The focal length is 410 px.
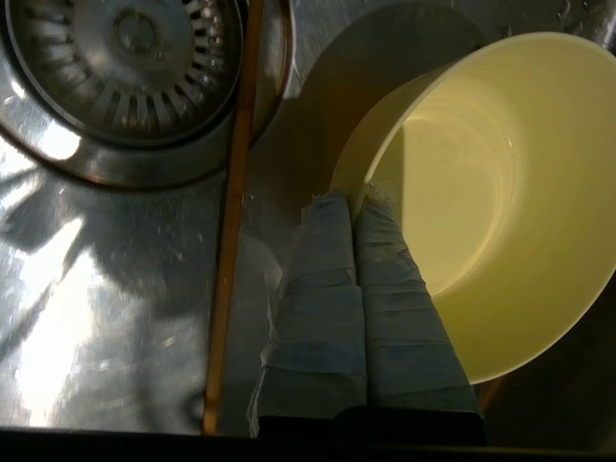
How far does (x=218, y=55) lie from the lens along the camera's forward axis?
0.172 metres

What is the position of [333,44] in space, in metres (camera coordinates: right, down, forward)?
(0.013, -0.090, 0.199)

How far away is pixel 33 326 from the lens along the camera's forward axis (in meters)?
0.178

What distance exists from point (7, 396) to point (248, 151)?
0.152m

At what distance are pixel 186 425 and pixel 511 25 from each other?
0.273 meters

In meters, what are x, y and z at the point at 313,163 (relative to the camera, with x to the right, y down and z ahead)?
(0.003, -0.034, 0.207)

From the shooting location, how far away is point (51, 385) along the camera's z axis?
187mm

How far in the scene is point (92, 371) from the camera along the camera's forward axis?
19.2 cm

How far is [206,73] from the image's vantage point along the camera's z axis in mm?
172

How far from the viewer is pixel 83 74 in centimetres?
15.7

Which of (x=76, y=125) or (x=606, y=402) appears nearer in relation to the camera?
(x=76, y=125)

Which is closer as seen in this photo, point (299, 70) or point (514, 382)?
point (299, 70)

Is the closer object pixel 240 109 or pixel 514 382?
pixel 240 109

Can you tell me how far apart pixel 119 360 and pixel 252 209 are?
0.096 m

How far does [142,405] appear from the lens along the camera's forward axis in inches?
8.13

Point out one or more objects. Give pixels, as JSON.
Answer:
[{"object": "small round yellow-green bowl", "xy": [512, 192]}]

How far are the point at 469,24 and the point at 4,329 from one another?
0.873ft

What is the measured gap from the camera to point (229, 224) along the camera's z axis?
0.196 metres
